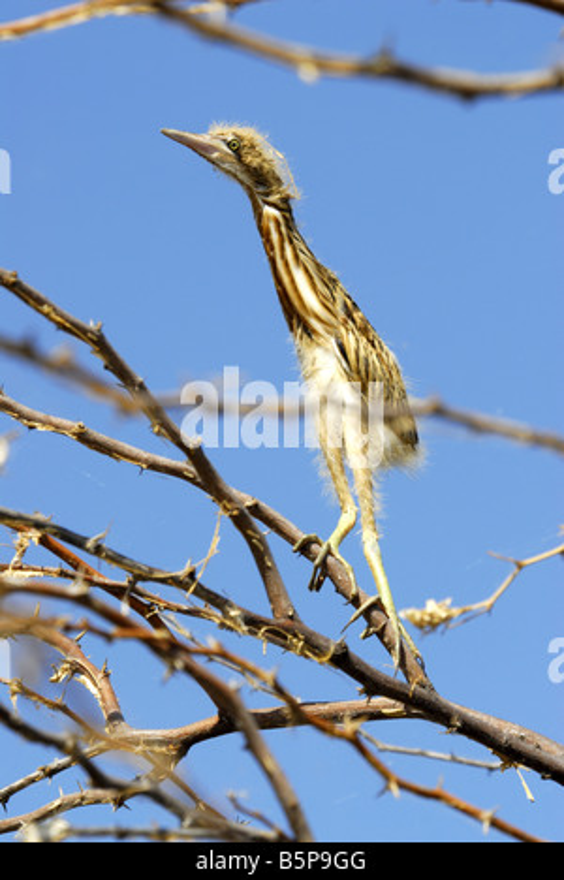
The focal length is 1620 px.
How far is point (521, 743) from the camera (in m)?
0.678
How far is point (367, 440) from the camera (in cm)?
83.9
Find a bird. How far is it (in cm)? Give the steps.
Position in the image: (324, 356)
Edge pixels: (245, 126), (418, 657)
Size in pixels = √((418 - 245)² + (657 - 126)²) = 558 px
Real size ≈ 30.0 cm
Distance = focal length × real size / size in pixels = 1620 × 30.0 / 558 = 87.1 cm
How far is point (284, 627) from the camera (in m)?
0.637
